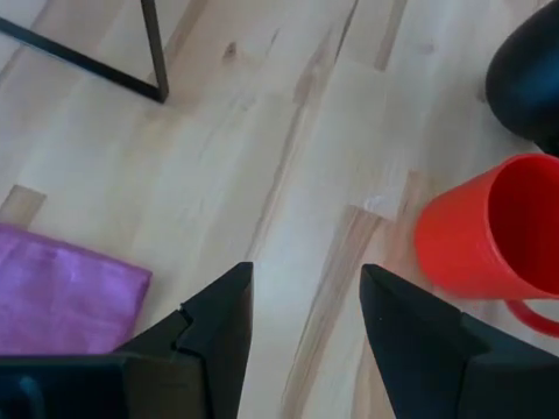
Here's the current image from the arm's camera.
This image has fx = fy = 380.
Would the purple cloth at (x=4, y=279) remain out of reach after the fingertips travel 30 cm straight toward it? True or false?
false
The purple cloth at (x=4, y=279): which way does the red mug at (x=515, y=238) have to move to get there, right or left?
left
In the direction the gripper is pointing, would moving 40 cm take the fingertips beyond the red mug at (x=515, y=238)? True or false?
true
